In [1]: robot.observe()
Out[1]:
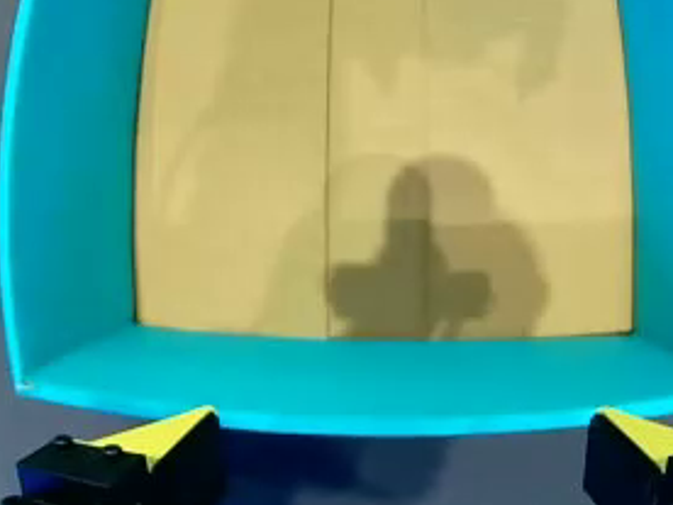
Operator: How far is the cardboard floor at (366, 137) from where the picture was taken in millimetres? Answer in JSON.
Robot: {"value_mm": 334}
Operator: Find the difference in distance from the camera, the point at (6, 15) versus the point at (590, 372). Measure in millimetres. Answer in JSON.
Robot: {"value_mm": 132}
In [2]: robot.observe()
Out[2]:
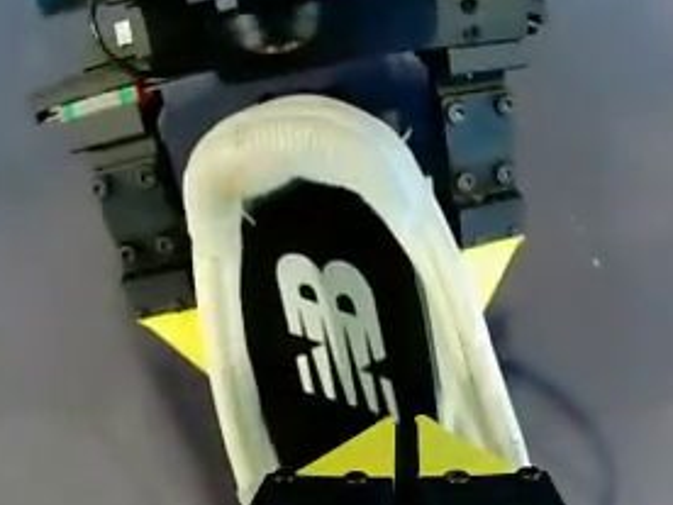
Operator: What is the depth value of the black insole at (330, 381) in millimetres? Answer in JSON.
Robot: {"value_mm": 164}
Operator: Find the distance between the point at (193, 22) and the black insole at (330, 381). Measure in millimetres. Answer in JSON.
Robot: {"value_mm": 114}
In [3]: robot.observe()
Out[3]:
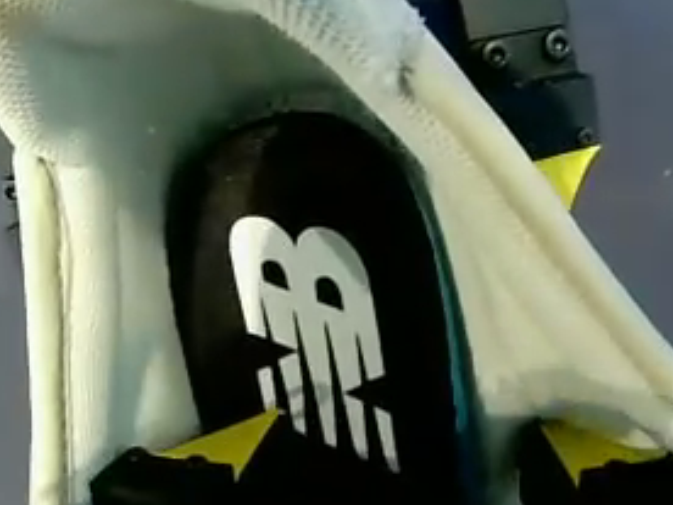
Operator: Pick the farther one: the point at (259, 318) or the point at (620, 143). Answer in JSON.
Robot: {"value": "point at (620, 143)"}
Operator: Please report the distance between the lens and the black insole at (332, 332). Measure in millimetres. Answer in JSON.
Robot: {"value_mm": 101}
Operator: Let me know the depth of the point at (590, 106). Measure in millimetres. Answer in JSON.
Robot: {"value_mm": 78}
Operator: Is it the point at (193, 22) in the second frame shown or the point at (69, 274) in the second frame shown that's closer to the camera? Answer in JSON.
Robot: {"value": "point at (193, 22) in the second frame shown"}
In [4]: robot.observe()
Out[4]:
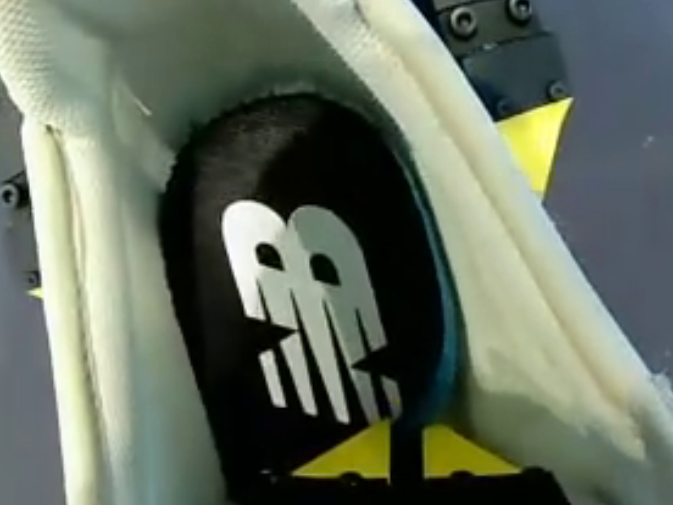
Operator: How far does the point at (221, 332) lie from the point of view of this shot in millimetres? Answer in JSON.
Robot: {"value_mm": 93}
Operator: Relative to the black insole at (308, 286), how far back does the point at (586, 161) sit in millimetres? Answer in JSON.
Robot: {"value_mm": 44}
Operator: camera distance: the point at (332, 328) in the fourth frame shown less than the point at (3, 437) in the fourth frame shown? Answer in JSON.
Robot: {"value": true}
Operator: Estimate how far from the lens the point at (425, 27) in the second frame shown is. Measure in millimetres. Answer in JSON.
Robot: {"value_mm": 108}
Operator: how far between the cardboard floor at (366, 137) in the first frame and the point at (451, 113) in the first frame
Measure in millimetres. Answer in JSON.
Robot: {"value_mm": 59}
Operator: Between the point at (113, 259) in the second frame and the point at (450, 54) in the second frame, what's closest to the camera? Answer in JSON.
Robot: {"value": "point at (450, 54) in the second frame"}
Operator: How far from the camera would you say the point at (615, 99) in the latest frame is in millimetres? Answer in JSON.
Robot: {"value_mm": 139}
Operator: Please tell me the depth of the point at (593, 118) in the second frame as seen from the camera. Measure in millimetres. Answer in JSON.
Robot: {"value_mm": 202}
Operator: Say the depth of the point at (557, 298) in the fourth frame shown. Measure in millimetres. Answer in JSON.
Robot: {"value_mm": 66}
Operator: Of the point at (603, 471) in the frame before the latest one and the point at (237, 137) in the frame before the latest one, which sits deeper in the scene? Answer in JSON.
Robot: {"value": "point at (237, 137) in the frame before the latest one"}
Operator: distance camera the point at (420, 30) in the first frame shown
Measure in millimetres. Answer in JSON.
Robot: {"value_mm": 325}
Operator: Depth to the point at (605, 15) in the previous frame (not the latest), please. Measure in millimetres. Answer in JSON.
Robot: {"value_mm": 138}
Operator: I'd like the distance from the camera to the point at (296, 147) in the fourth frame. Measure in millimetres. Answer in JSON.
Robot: {"value_mm": 93}
